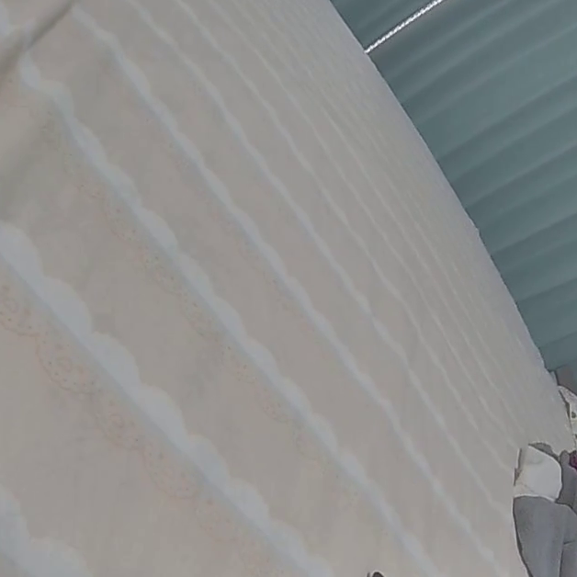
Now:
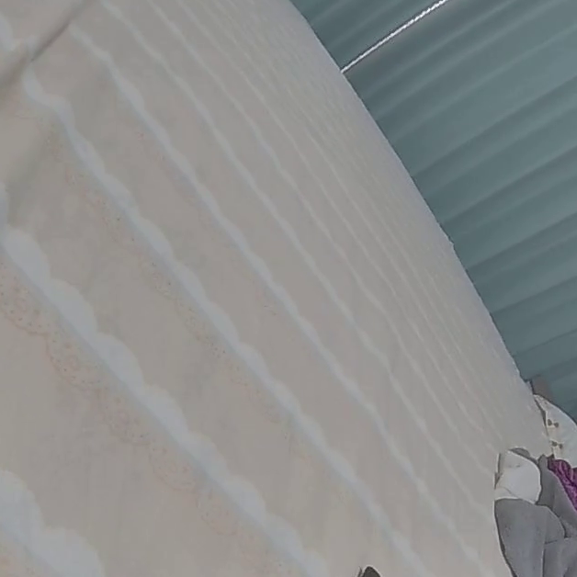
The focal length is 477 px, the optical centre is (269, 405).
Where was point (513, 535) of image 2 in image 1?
[531, 534]
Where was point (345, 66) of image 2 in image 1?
[369, 47]
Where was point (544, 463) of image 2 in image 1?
[566, 459]
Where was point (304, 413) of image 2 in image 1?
[314, 412]
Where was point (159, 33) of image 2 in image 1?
[170, 14]
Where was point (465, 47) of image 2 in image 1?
[492, 28]
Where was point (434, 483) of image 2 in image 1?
[450, 481]
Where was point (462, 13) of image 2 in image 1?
out of view
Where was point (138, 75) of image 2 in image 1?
[145, 59]
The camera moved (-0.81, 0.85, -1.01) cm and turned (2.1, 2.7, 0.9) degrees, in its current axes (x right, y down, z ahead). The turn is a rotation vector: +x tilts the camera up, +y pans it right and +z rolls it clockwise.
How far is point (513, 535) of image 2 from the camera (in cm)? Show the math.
Same point in image 1: (531, 534)
Lens distortion: too large to triangulate
Estimated depth ≈ 52.9 cm
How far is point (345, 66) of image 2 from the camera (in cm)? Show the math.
Same point in image 1: (369, 47)
Lens distortion: too large to triangulate
Estimated depth ≈ 128.4 cm
